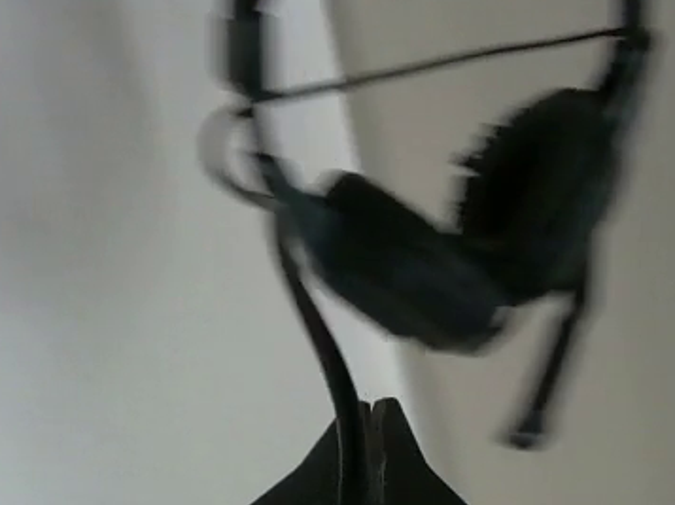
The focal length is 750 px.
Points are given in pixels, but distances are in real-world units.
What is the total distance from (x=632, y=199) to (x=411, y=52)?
8.29 inches

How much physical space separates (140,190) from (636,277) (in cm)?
34.7

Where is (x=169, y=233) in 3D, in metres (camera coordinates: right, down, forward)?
(-0.115, -0.012, 0.531)

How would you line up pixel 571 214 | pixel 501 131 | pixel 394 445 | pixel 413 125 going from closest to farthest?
1. pixel 394 445
2. pixel 571 214
3. pixel 501 131
4. pixel 413 125

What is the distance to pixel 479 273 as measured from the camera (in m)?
0.28

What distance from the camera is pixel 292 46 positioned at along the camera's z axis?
2.041 feet

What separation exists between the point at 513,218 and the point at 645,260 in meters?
0.26

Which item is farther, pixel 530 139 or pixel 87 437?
pixel 87 437

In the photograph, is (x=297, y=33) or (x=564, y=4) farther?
(x=297, y=33)

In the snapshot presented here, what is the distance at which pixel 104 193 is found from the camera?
500 millimetres

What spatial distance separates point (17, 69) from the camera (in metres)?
0.47

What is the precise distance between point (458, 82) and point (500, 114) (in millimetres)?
43

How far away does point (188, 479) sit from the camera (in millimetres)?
527

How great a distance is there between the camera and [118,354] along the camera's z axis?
0.50m

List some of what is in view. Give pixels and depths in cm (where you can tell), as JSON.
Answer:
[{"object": "headset", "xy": [443, 246], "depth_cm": 28.2}, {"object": "thin black cord", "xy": [316, 324]}]

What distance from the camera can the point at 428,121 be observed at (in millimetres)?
606

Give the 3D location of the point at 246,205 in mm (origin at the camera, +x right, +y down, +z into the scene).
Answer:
(-68, -35, 579)

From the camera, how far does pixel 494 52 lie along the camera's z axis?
54.0 centimetres
